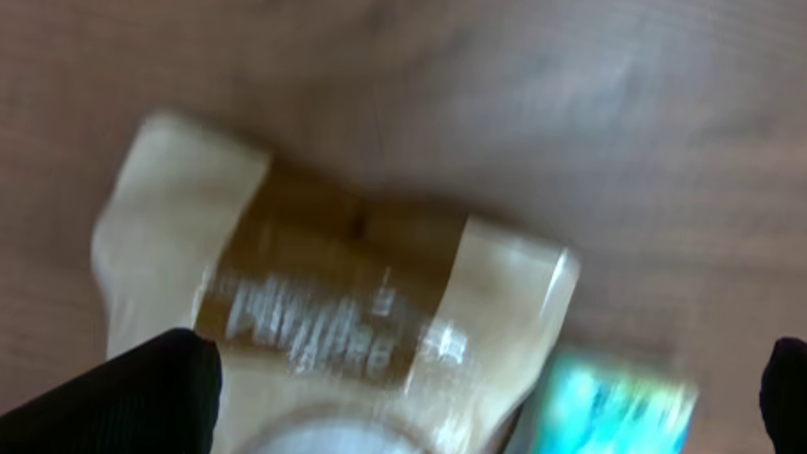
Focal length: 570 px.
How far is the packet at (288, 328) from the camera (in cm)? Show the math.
Actual size ~ 14.7 cm
Endpoints: (94, 262), (515, 405)
Size in the image = sqrt((515 - 94)**2 + (405 - 262)**2) = 445 px
Depth = focal length * actual size / size in the image = 570 * 14.7 / 445 = 18.8 cm
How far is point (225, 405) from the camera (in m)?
0.180
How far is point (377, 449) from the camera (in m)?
0.195
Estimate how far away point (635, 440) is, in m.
0.192
